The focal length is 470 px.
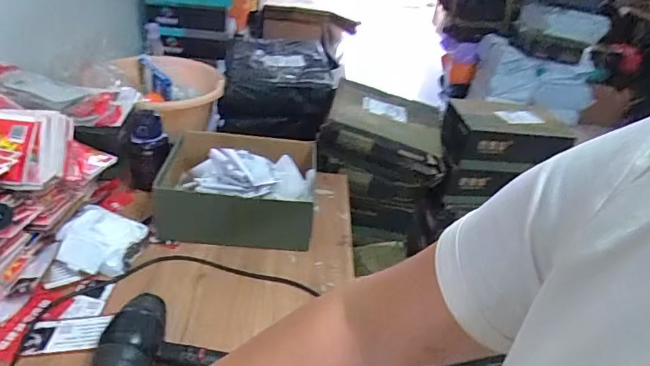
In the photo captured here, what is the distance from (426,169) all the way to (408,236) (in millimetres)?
265

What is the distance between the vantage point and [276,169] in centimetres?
99.9

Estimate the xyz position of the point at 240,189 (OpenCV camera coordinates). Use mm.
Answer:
(-166, 12, 930)

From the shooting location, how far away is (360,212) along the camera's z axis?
1.421 m

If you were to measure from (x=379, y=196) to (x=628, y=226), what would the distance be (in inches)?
46.28

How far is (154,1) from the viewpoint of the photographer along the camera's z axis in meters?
2.055

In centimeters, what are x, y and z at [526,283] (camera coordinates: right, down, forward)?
(12.7, 6.3, 29.8)

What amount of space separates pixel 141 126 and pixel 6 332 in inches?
18.63

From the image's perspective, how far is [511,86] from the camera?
264.1 centimetres

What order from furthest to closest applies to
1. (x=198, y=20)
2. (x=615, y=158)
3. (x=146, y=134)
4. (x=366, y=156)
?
(x=198, y=20)
(x=366, y=156)
(x=146, y=134)
(x=615, y=158)

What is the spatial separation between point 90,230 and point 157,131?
0.279m

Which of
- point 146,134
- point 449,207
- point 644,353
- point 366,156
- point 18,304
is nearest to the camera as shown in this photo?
point 644,353

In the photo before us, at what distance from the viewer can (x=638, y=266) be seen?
222mm

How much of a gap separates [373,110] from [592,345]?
117.7cm

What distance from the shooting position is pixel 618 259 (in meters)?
0.231

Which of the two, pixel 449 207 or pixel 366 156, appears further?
pixel 449 207

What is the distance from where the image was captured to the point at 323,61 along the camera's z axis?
163.2cm

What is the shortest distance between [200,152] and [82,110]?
27.5cm

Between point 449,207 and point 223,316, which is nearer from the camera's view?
point 223,316

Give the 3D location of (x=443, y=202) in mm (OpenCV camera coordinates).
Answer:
(356, 59, 1428)

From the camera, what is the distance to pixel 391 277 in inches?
15.81

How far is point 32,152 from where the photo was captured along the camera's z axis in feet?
2.725
